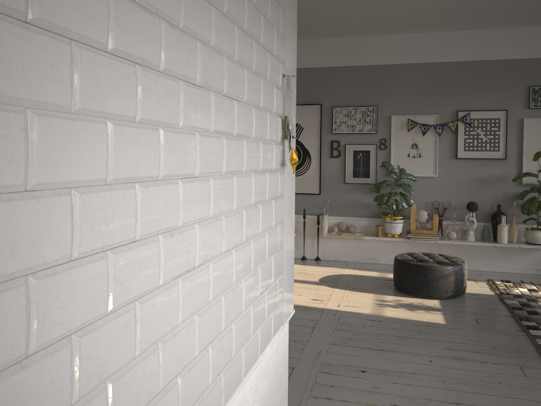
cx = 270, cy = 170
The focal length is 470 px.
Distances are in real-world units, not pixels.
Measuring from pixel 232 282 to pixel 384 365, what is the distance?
207 cm

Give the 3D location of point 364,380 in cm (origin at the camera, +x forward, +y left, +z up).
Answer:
(290, -59, -130)

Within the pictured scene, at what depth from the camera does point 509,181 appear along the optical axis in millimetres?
5772

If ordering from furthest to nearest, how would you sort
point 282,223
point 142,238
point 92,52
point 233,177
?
point 282,223 → point 233,177 → point 142,238 → point 92,52

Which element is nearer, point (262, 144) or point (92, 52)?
point (92, 52)

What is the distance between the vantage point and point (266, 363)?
198 centimetres

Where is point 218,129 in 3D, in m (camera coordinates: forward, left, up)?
(1.36, 0.15, 0.12)

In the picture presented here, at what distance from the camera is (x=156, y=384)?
1.03 metres

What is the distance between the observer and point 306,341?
11.5ft

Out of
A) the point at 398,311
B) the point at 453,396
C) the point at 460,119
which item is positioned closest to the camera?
the point at 453,396

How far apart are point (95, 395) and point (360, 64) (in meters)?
5.89

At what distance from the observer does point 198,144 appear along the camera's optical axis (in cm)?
123

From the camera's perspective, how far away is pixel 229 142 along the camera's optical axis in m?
1.44

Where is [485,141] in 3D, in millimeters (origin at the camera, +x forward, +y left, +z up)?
(5815, -2672, 368)

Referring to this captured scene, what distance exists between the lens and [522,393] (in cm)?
276

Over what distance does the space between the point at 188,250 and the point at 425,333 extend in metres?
3.09

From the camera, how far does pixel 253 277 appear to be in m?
1.70

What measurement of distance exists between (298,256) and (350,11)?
3264 millimetres

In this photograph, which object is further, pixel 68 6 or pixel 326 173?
pixel 326 173

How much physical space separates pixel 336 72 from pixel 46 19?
230 inches

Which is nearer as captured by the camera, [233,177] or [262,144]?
[233,177]

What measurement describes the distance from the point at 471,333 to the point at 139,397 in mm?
3410

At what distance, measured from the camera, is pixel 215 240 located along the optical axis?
134cm
